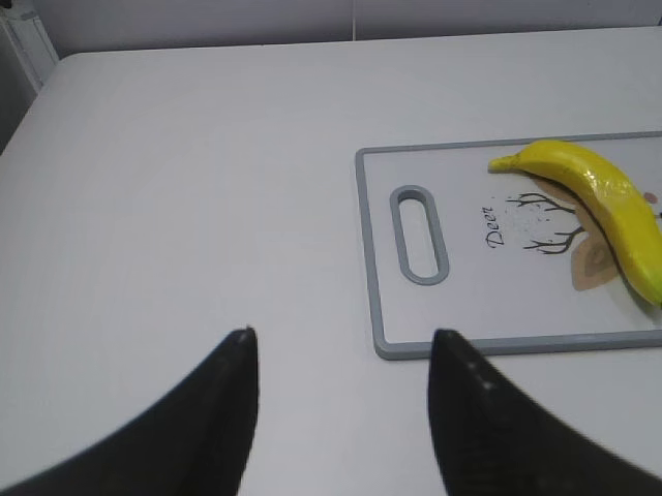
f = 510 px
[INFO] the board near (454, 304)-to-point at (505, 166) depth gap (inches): 3
